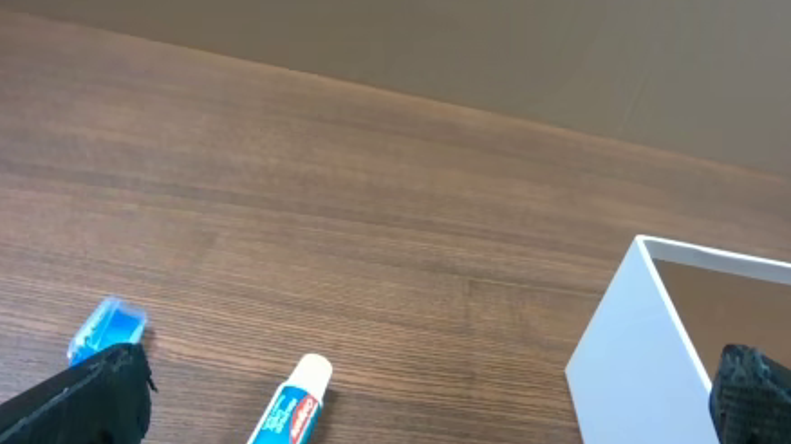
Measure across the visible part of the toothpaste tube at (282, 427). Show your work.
Actual size ≈ 2.2 cm
Edges: (262, 416), (308, 443)
Size in pixels = √((308 - 262)² + (443 - 416)²) = 53 px
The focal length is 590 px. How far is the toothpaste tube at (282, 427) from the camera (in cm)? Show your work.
Depth = focal length × actual size / size in pixels = 590 × 2.2 / 53 = 24.5 cm
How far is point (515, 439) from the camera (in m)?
0.290
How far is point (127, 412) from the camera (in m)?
0.089
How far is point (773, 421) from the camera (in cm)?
7.8
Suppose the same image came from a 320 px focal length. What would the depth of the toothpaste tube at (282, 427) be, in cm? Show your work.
Depth = focal length × actual size / size in pixels = 320 × 2.2 / 53 = 13.3 cm
